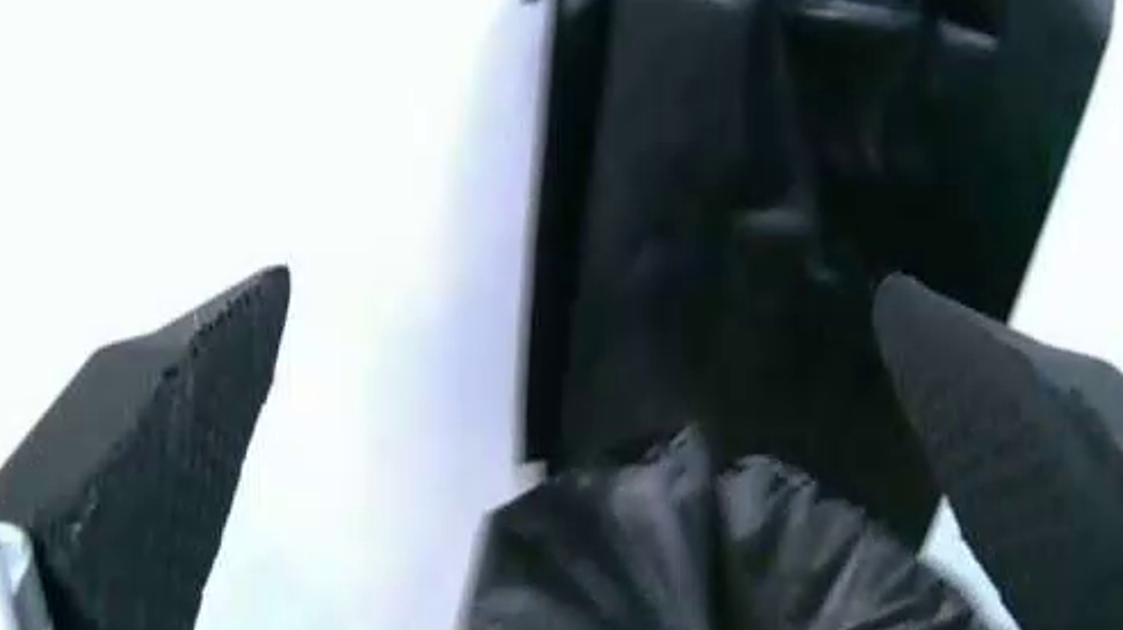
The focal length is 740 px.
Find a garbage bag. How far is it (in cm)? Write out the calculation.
Position in the image: (829, 44)
Edges: (550, 64), (1059, 171)
Apparent size = √((1059 - 550)² + (171 - 64)²) = 520 px
True size ≈ 27.9 cm
Depth = focal length × true size / apparent size = 740 × 27.9 / 520 = 39.7 cm
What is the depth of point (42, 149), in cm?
43.8
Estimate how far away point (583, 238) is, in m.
0.41
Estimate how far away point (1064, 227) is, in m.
0.53
